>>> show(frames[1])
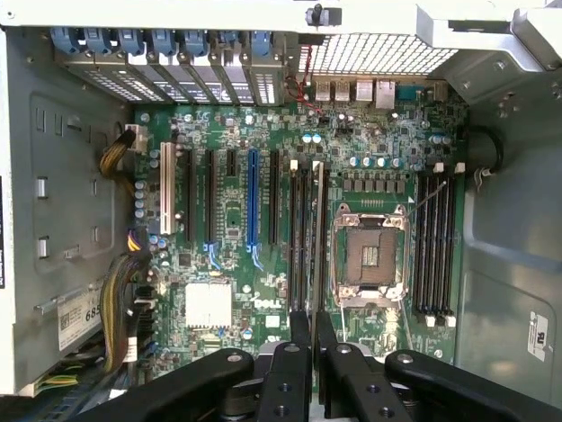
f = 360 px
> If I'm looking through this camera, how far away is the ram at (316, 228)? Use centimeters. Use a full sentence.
The camera's distance to the ram at (316, 228) comes out to 34.4 centimetres.
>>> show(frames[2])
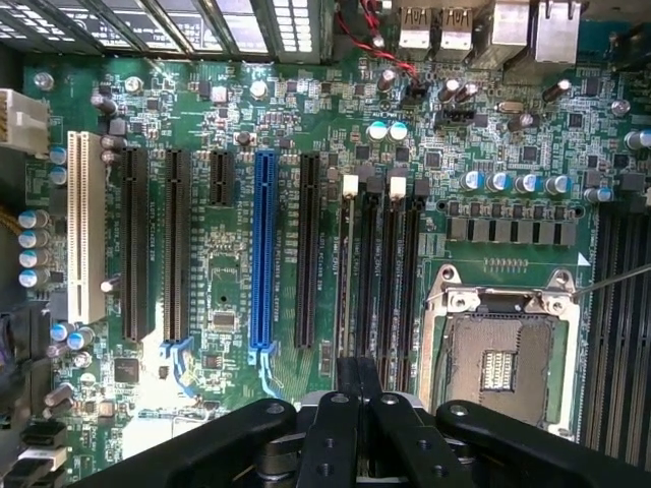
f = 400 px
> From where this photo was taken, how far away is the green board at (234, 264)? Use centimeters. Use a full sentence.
From the look of it, the green board at (234, 264) is 19.2 centimetres from the camera.
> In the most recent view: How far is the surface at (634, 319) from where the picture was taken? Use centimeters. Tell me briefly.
The surface at (634, 319) is at a depth of 19.4 centimetres.
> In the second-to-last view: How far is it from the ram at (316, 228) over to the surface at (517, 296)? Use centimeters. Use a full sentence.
A straight line from the ram at (316, 228) to the surface at (517, 296) would be 17.2 centimetres long.
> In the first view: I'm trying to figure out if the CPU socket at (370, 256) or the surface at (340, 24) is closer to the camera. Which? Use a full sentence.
Comparing how far the CPU socket at (370, 256) and the surface at (340, 24) are from the camera, the nearer is the surface at (340, 24).
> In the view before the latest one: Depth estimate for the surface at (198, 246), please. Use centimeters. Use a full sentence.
The camera's distance to the surface at (198, 246) comes out to 34.8 centimetres.
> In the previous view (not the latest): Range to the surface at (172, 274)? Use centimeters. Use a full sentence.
The distance from the camera to the surface at (172, 274) is 34.8 centimetres.
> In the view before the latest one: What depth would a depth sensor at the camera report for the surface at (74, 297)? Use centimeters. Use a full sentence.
The z-distance from the camera to the surface at (74, 297) is 25.7 centimetres.
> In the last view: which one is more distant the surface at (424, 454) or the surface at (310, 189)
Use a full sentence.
Between the surface at (424, 454) and the surface at (310, 189), the one lying at greater depth is the surface at (310, 189).
